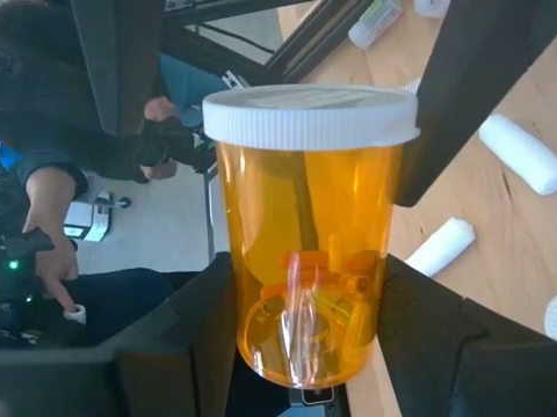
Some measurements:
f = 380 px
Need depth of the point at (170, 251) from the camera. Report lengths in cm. That's 265.9 cm.
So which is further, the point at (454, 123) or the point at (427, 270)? That's the point at (427, 270).
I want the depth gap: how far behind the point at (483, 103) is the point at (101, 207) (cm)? The gap is 328.7 cm.
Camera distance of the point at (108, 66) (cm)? It's 8.3 cm away.
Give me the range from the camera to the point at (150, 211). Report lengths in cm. Approximately 306.5 cm.
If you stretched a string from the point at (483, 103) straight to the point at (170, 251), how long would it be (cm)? Close to 272.5 cm.
